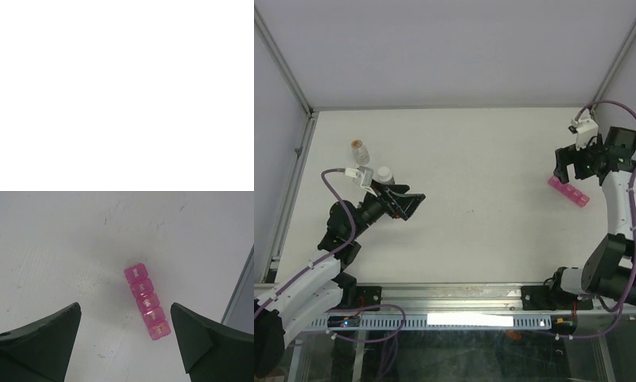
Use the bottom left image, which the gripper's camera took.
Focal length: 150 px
straight-line distance the pink pill organiser at pixel (146,307) to the worktop at pixel (60,239) ... 0.21m.
lens-to-pixel (121,282) distance ... 0.30m.
which nearer the pink pill organiser at pixel (146,307) vs pixel (29,342) ... Pixel (29,342).
estimated depth of pixel (105,357) ... 0.30m.
sensor-to-worktop at pixel (60,239) distance ... 0.29m.
